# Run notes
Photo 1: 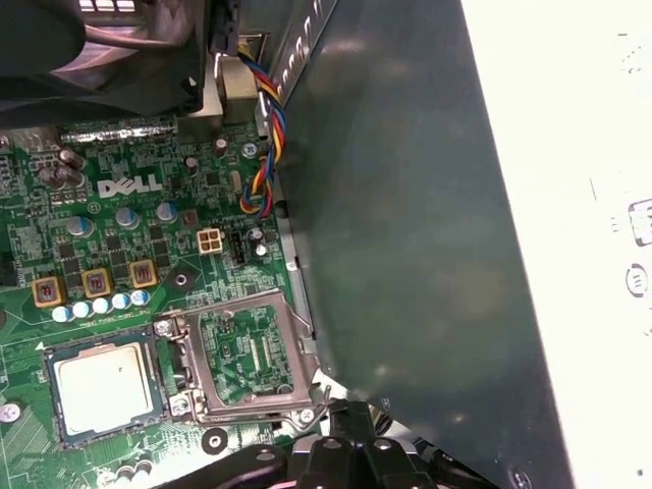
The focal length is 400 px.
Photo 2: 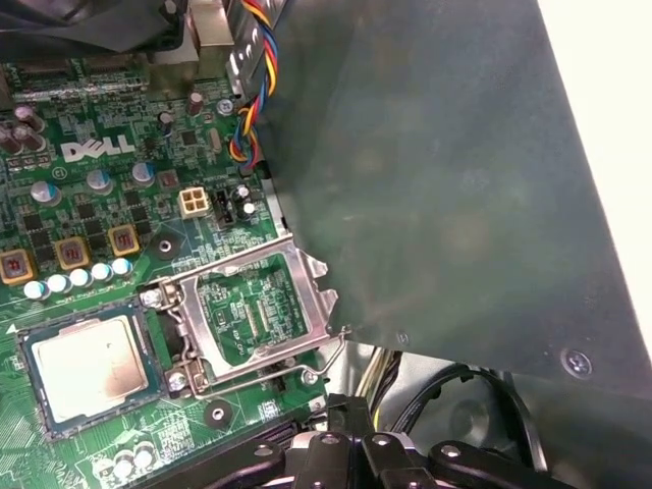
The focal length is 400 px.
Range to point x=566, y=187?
2.8 in

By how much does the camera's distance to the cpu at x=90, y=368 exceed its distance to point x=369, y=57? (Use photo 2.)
1.5 in

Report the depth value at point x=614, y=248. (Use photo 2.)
2.7 in

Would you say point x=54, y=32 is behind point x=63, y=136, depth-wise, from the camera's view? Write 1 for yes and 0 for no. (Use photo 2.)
0

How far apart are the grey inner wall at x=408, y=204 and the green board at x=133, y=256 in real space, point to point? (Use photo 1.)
5.3 in

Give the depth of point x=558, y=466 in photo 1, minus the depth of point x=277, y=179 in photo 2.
-4.9 in

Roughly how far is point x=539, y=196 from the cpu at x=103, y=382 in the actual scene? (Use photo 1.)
6.8 in

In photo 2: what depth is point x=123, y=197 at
6.6 in

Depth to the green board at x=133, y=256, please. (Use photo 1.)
7.1 in

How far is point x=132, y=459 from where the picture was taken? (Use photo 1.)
6.8 in

